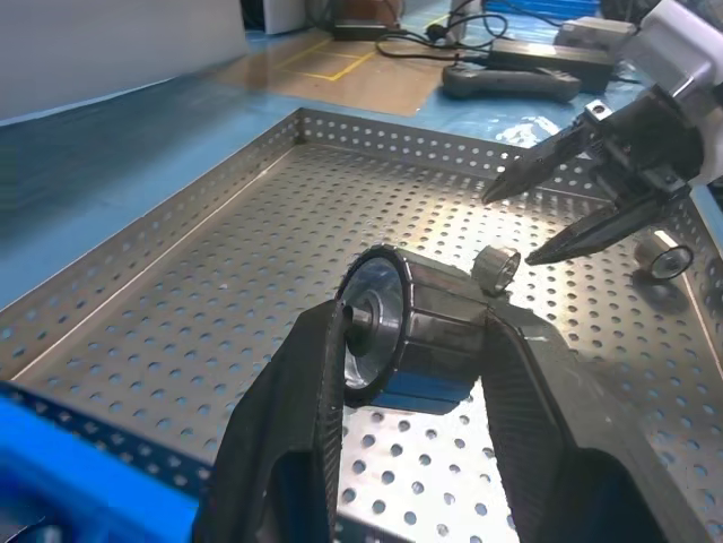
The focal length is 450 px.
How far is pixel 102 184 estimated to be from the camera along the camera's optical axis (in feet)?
1.336

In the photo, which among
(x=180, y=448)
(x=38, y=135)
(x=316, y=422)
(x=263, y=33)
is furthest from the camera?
(x=263, y=33)

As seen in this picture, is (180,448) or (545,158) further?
(545,158)

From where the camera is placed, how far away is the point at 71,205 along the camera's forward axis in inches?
14.78

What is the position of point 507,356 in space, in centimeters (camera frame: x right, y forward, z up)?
(2.5, 7.7, -1.5)

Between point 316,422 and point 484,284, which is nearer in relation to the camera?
point 316,422

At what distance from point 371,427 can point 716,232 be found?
0.360 m

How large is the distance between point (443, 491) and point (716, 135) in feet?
0.765

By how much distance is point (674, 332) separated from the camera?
0.284m

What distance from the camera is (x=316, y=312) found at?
0.088m

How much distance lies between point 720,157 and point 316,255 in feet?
0.844

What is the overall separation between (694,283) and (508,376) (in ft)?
1.095

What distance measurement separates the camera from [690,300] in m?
0.314

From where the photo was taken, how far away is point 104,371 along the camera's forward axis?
0.241 metres

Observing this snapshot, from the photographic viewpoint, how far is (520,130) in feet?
1.885

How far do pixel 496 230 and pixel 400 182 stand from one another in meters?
0.114

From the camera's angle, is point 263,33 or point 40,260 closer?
point 40,260

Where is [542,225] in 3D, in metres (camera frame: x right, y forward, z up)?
(0.159, 0.390, 0.042)

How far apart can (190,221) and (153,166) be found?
132 millimetres

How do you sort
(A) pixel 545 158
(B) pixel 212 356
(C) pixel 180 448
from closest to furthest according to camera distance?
(C) pixel 180 448 → (B) pixel 212 356 → (A) pixel 545 158

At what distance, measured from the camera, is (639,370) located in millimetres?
257

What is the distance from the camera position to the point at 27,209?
366mm

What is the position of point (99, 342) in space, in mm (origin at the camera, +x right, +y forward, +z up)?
(-155, 258, -41)
